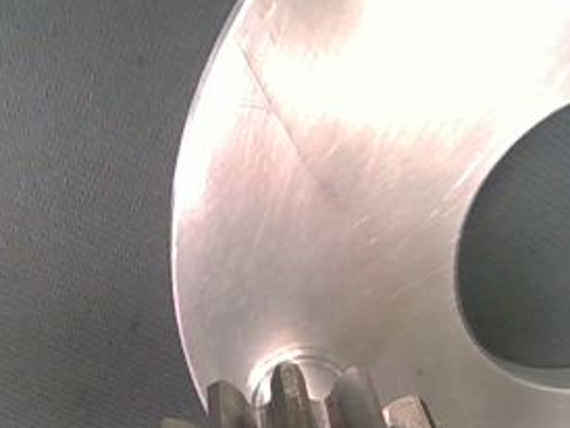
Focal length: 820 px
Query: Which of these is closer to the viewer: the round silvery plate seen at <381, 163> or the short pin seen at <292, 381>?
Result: That would be the short pin.
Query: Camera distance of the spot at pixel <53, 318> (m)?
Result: 0.129 meters from the camera.
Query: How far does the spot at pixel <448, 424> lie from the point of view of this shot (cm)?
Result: The camera is 14.1 centimeters from the spot at pixel <448, 424>.
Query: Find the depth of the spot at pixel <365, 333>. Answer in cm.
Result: It's about 13.3 centimeters away.
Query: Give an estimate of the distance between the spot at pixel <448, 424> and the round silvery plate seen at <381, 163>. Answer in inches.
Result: Estimated: 2.0 inches.
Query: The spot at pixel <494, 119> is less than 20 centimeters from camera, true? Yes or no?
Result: yes
